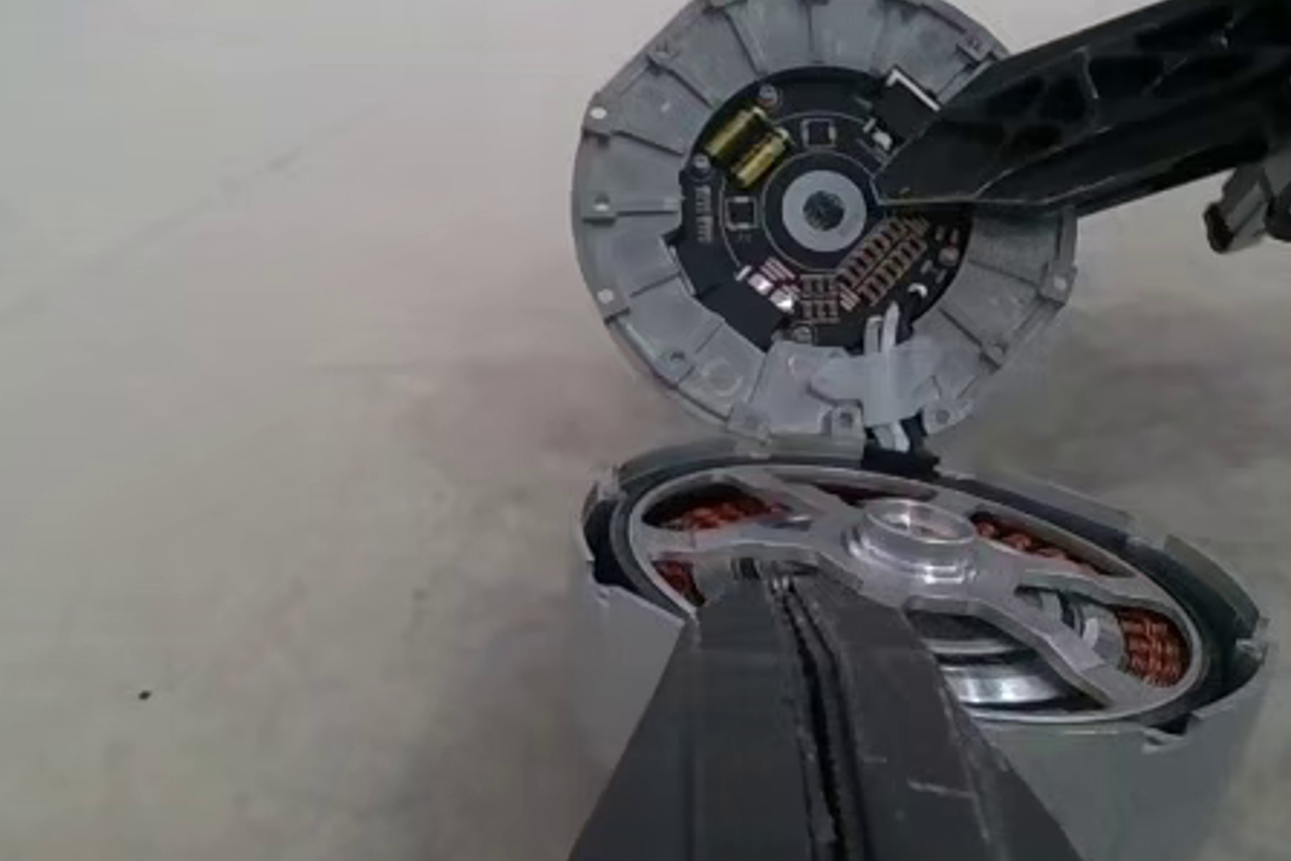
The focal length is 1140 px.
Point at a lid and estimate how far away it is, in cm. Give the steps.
Location: (798, 310)
Edges: (653, 42), (994, 375)
Size in the image = sqrt((994 - 653)^2 + (375 - 42)^2) = 477 px
Real size ≈ 8.7 cm
Distance from the camera = focal length * real size / size in the image = 1140 * 8.7 / 477 = 20.8 cm
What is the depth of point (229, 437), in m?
0.235
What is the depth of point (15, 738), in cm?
17.3
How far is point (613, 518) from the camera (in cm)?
15.3
